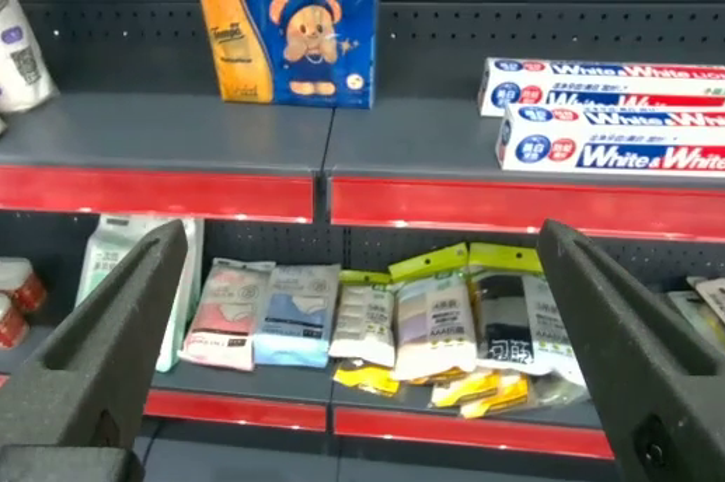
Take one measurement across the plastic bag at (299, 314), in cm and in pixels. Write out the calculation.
Physical span ~ 11.2 cm
Edges: (263, 309), (333, 319)
Span in pixels = sqrt((333 - 263)**2 + (319 - 309)**2) = 71 px
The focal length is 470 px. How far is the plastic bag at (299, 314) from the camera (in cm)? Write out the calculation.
Depth = focal length * physical span / span in pixels = 470 * 11.2 / 71 = 74.1 cm
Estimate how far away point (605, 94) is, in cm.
40.9
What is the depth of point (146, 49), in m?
0.594
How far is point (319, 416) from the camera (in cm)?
67.6
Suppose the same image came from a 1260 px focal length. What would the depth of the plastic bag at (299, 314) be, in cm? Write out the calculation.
Depth = focal length * physical span / span in pixels = 1260 * 11.2 / 71 = 198.8 cm
